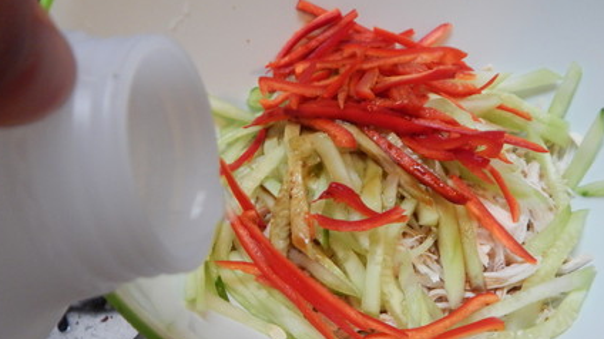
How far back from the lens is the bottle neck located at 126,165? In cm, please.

13.7 centimetres

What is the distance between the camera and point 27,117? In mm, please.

138 millimetres

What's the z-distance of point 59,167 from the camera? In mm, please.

141 millimetres

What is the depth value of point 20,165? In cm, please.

14.2 centimetres

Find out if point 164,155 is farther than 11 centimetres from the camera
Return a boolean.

True

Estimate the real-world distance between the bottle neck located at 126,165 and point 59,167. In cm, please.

1.1 centimetres

